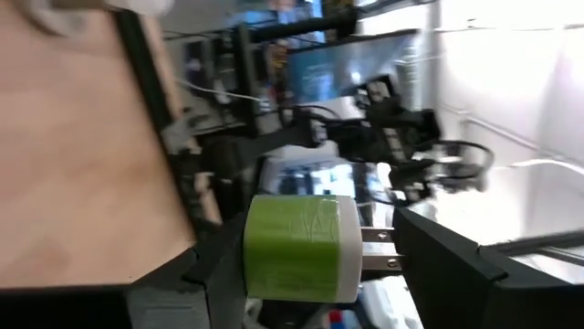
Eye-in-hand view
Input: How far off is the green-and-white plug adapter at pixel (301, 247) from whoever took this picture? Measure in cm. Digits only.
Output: 8.3
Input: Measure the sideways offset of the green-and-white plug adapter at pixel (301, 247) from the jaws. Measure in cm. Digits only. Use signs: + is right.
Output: -0.8
